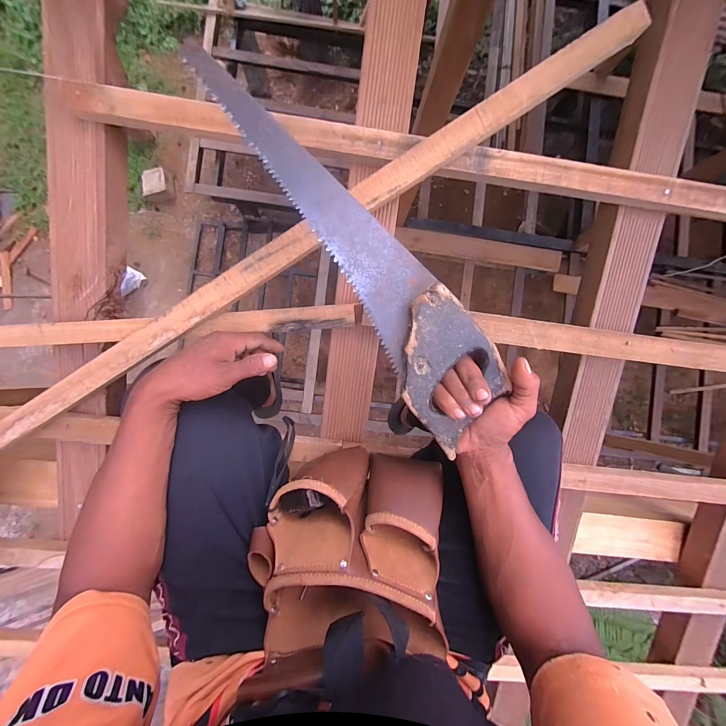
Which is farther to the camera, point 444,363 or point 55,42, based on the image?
point 55,42

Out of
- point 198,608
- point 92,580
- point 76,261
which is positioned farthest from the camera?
point 76,261

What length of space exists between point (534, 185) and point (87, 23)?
570mm

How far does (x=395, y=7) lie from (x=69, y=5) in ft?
1.24

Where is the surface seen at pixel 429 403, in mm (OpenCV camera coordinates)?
(70, 43, 333)

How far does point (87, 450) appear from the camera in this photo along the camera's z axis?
0.48 m

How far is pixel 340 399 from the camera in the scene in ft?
1.54

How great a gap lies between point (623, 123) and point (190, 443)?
0.71 metres

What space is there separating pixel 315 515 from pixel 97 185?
50.5 cm

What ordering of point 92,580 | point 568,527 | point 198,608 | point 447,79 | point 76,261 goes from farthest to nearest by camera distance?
point 447,79
point 568,527
point 76,261
point 198,608
point 92,580

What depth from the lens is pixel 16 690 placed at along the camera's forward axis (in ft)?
0.78

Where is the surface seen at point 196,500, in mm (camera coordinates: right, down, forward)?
(-195, 161, 374)

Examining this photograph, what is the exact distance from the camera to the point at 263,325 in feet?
1.38

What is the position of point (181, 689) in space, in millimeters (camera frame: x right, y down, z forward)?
(-211, 380, 370)

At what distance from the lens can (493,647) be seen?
387mm

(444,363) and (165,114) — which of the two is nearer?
(444,363)

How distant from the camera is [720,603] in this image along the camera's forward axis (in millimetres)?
540

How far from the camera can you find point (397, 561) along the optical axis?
0.35m

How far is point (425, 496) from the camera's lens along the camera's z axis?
38.0 centimetres

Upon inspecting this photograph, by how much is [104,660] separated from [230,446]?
20.1cm

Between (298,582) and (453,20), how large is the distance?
5.790 ft

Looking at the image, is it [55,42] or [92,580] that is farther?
[55,42]

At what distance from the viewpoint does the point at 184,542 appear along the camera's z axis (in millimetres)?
372
